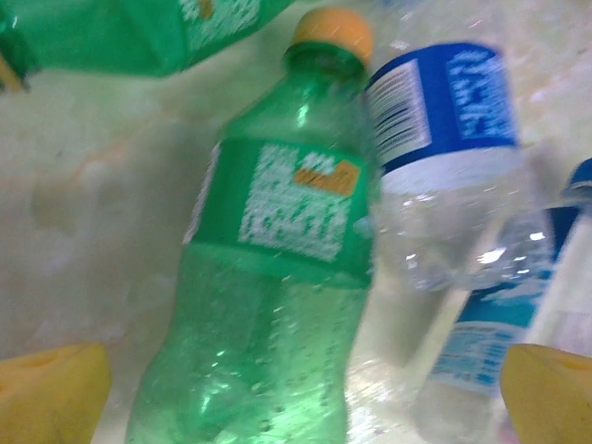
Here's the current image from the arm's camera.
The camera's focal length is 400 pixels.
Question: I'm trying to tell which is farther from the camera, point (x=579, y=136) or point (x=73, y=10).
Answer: point (x=579, y=136)

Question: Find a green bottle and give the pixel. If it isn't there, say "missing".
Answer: (x=269, y=306)

